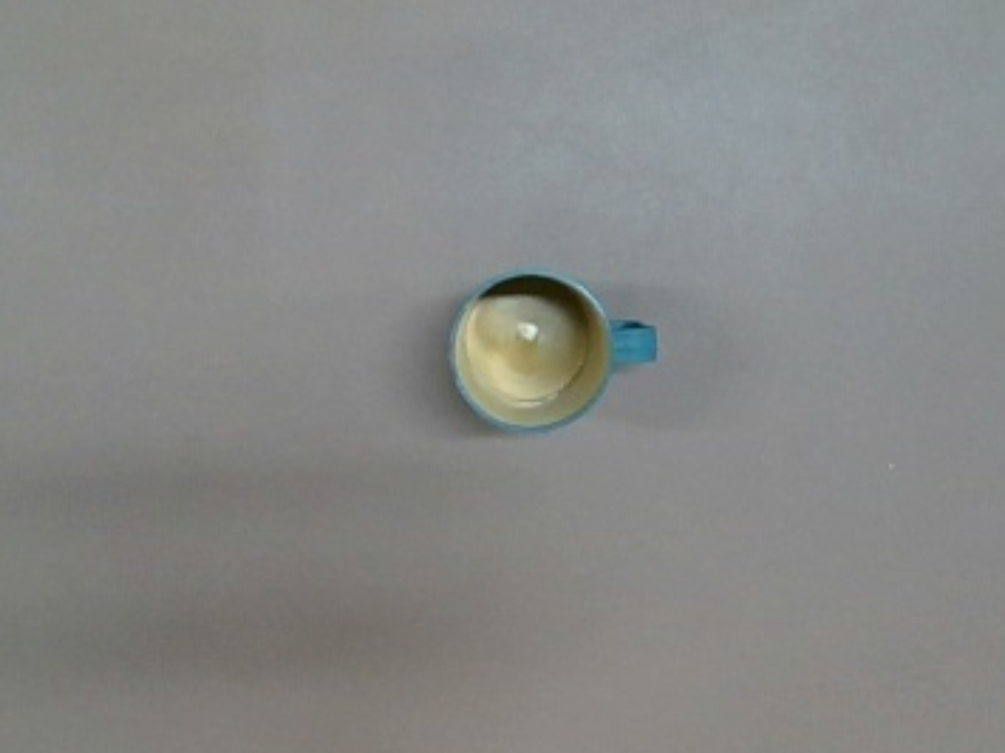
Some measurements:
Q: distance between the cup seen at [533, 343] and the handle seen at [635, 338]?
Approx. 59 mm.
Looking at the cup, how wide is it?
Approx. 90 mm.
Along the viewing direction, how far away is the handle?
Approx. 614 mm.
